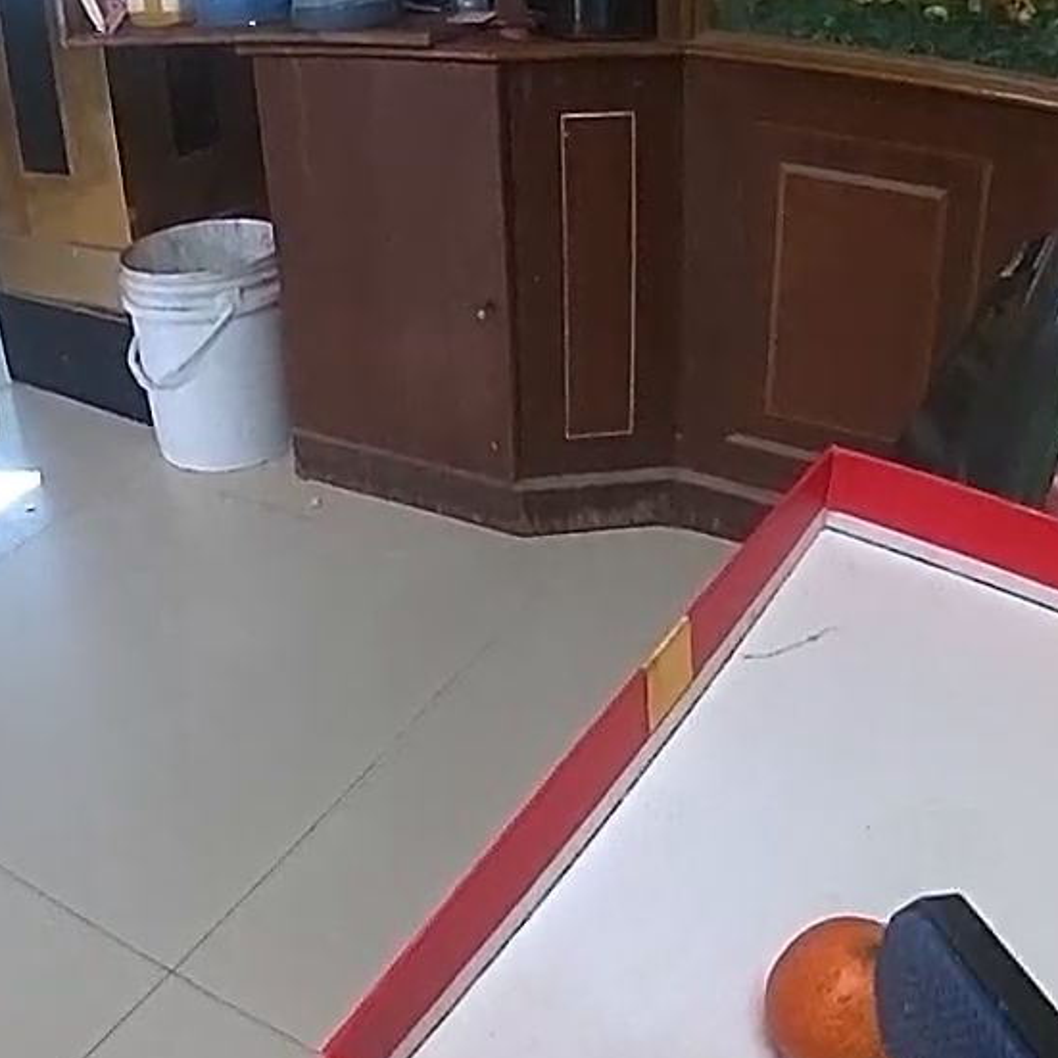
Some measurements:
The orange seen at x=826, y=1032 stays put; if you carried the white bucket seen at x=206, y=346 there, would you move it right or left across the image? Right
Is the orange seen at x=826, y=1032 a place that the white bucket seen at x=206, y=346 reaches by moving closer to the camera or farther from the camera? Closer
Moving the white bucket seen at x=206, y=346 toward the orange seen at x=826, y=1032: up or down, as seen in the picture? Down
